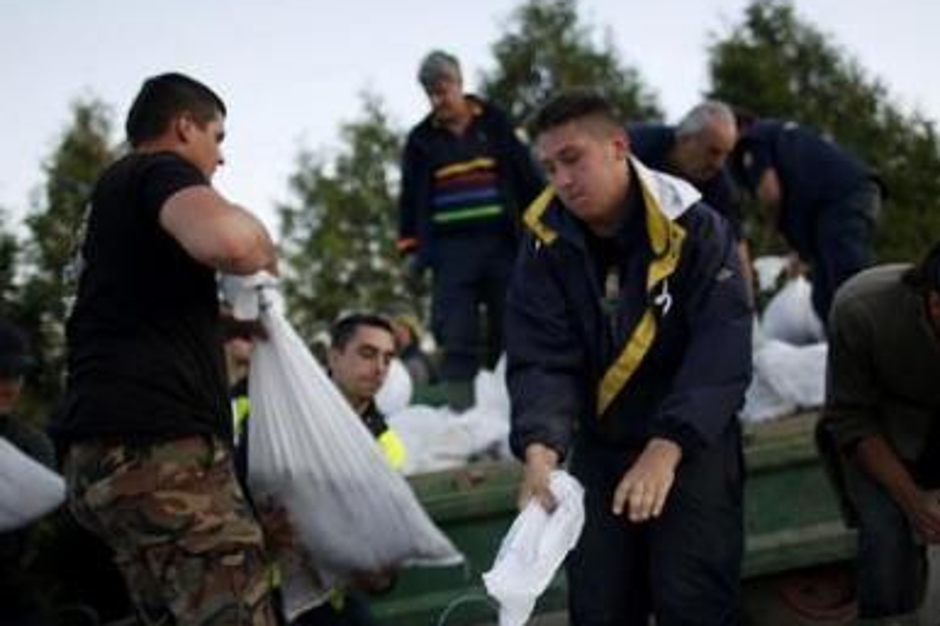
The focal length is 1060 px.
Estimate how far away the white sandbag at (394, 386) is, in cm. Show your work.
Edges: (406, 367), (386, 415)
Physical span ≈ 24.2 cm
Span in the image = sqrt((406 - 386)^2 + (415 - 367)^2) = 52 px
Distance = focal length * physical span / span in the image = 1060 * 24.2 / 52 = 493.3 cm
